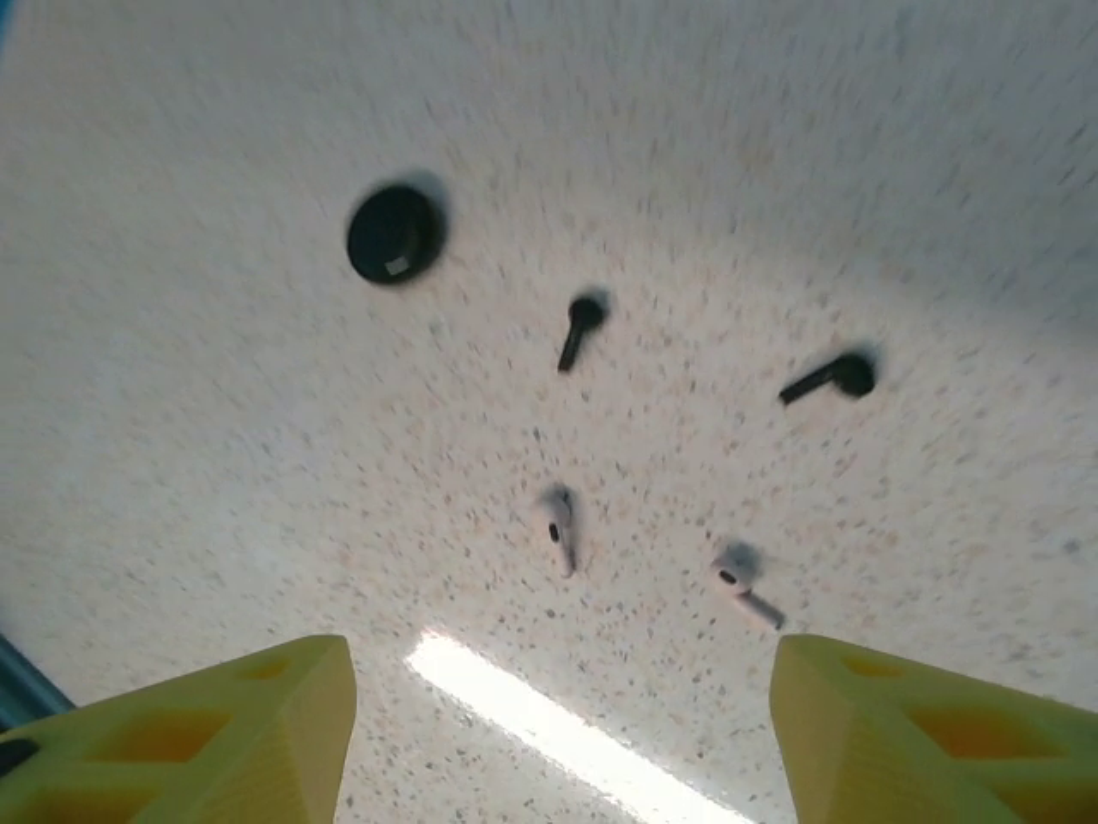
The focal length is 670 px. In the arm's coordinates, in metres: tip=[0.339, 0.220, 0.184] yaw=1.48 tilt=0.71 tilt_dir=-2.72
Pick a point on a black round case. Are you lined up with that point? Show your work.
Black round case: pixel (395, 230)
Spot straight below the gripper: (733, 575)
Error right in the image ≈ -0.141 m
Error up in the image ≈ 0.150 m
Image right, in the arm's axes = (cos(yaw), sin(yaw)) = (cos(1.48), sin(1.48)) = (0.091, 0.996)
Image up, in the arm's axes = (-sin(yaw), cos(yaw)) = (-0.996, 0.091)
Move = error right × image right + error up × image up = -0.141 × (0.091, 0.996) + 0.150 × (-0.996, 0.091) = (-0.162, -0.127) m
Goal = tip + move = (0.339, 0.220) + (-0.162, -0.127) = (0.177, 0.093) m
Length of the move = √((-0.162)² + (-0.127)²) = 0.206 m
Lined up (within 0.02 m)? 0.206 ≥ 0.02, so no
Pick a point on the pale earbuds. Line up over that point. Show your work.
Pale earbuds: pixel (560, 524)
Spot straight below the gripper: (733, 575)
Error right in the image ≈ -0.067 m
Error up in the image ≈ 0.018 m
Image right, in the arm's axes = (cos(yaw), sin(yaw)) = (cos(1.48), sin(1.48)) = (0.091, 0.996)
Image up, in the arm's axes = (-sin(yaw), cos(yaw)) = (-0.996, 0.091)
Move = error right × image right + error up × image up = -0.067 × (0.091, 0.996) + 0.018 × (-0.996, 0.091) = (-0.024, -0.065) m
Goal = tip + move = (0.339, 0.220) + (-0.024, -0.065) = (0.315, 0.155) m
Length of the move = √((-0.024)² + (-0.065)²) = 0.069 m
Lined up already (within 0.02 m)? 0.069 ≥ 0.02, so no
